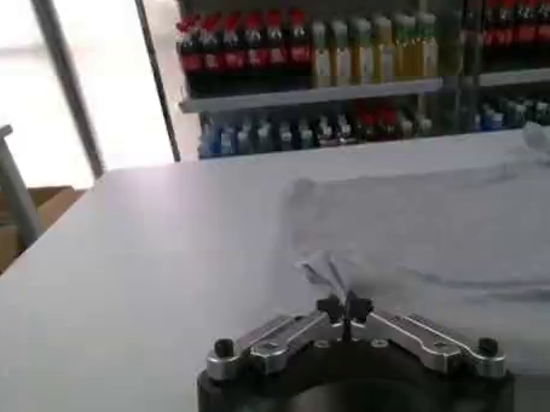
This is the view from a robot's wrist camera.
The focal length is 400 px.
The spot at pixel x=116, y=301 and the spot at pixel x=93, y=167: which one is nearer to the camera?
The spot at pixel x=116, y=301
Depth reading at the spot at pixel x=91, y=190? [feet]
Approximately 2.0 feet
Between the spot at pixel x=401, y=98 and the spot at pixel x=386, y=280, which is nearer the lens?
The spot at pixel x=386, y=280
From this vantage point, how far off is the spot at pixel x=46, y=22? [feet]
Approximately 6.1 feet
